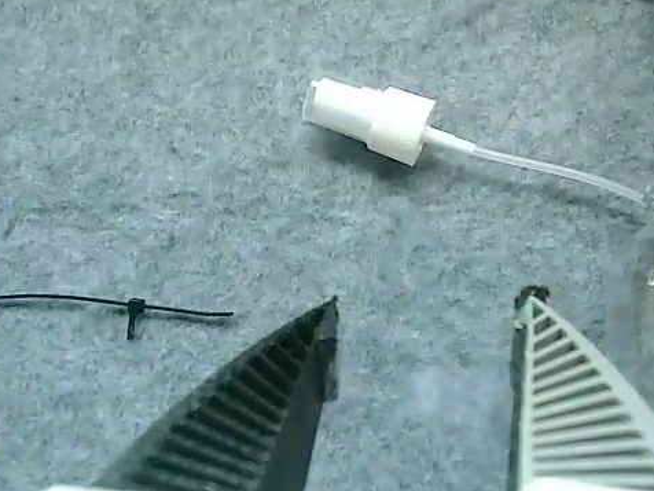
camera to the spot at (x=440, y=132) distance pls
I need it in metres. Just the number.
Answer: 0.201
How far is the spot at (x=220, y=80) from where the picture was taken (metres)? Just the number.
Answer: 0.235
Let me know whether the spot at (x=46, y=14) is farther from the camera than 0.57 metres.
Answer: no
Estimate the distance from the camera to the spot at (x=580, y=142). I need it in metres. Just the number.
Answer: 0.205
What distance is there between the spot at (x=220, y=80) and the spot at (x=425, y=70) (metres)? Just the number.
Answer: 0.077
Find the distance between the spot at (x=425, y=70) and the camera. I need it in metres. Just the number.
Answer: 0.221
What's the distance between the spot at (x=650, y=84) and the spot at (x=580, y=142) (metres)? Just the number.
Answer: 0.031
